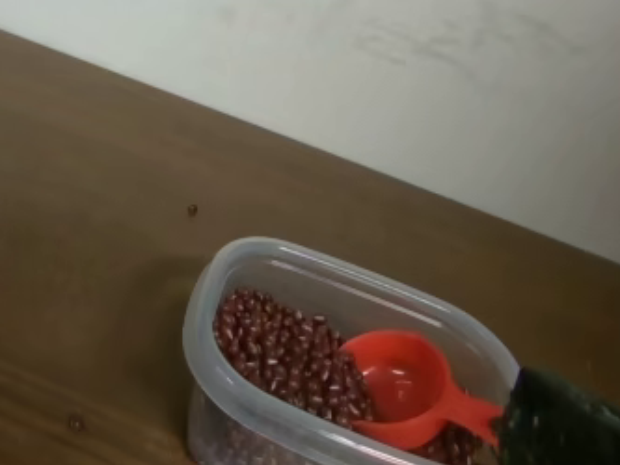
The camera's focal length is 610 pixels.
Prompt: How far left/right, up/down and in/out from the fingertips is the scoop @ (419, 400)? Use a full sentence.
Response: The end effector reaches the scoop @ (419, 400) with its fingertips after moving 9.3 centimetres right, 14.7 centimetres down and 14.3 centimetres forward.

